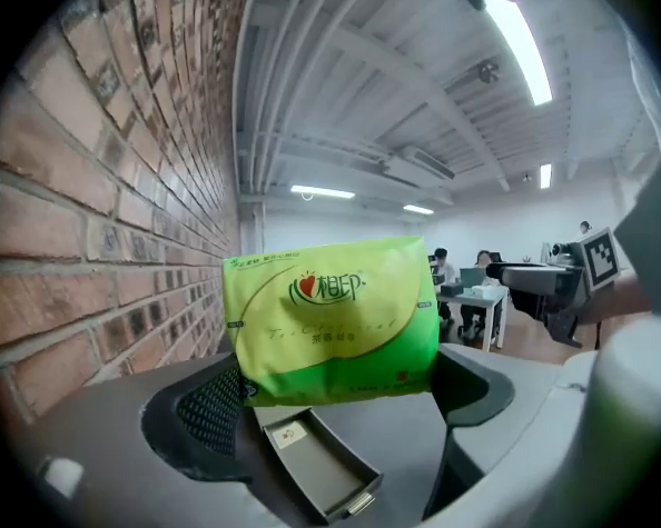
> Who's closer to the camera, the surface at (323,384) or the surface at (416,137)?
the surface at (323,384)
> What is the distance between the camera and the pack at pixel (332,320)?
roughly 8.6cm
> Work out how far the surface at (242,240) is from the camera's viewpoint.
roughly 338.7cm
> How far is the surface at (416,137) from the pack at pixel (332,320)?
roughly 294.1cm
